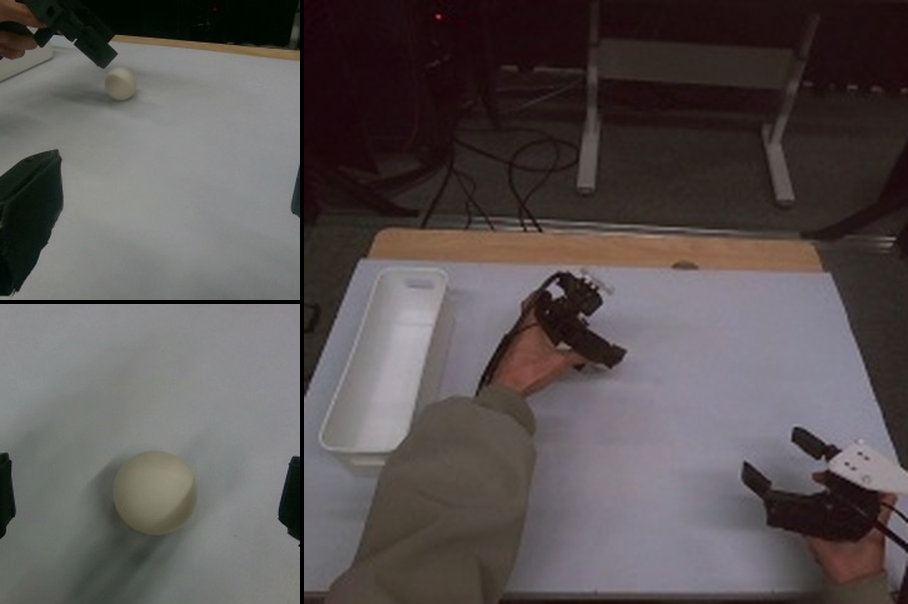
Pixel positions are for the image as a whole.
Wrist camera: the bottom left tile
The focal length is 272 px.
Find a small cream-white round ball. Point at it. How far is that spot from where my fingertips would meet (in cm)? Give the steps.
Where the fingertips would meet: pixel (144, 472), depth: about 11.4 cm
Small cream-white round ball: pixel (155, 492), depth: about 11.6 cm
Ahead = object depth - fingertip depth = 11.6 - 11.4 = 0.2 cm
Right of the fingertips: about 0.5 cm
Down from the fingertips: about 0.9 cm
Total distance = sqrt(ahead^2 + right^2 + down^2) = sqrt(0.2^2 + 0.5^2 + 0.9^2) = 1.0 cm
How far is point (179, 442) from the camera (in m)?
0.161
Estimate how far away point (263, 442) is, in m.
0.164
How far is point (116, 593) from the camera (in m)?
0.135
